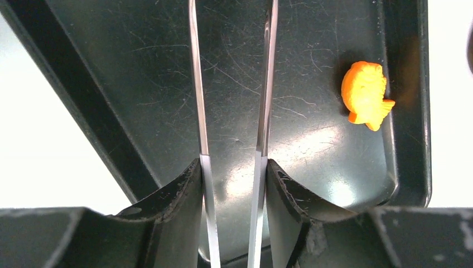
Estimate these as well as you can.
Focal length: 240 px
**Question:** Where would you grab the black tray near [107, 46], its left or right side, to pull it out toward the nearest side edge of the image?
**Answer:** left

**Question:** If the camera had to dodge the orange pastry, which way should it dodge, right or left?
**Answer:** left

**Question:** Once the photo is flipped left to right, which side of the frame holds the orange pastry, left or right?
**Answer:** left

